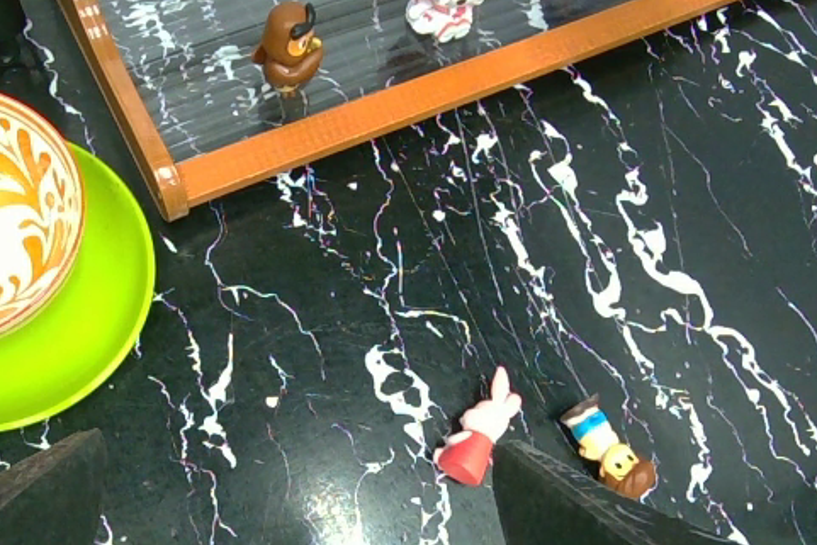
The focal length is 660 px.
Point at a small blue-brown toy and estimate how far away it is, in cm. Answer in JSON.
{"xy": [607, 447], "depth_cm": 31.4}
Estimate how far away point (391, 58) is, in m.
0.376
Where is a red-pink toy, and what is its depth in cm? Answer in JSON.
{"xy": [479, 435], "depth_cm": 30.7}
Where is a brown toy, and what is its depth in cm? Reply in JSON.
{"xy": [289, 48], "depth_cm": 30.5}
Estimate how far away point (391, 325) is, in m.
0.336
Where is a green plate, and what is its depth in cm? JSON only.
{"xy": [90, 330], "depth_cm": 31.3}
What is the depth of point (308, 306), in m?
0.334
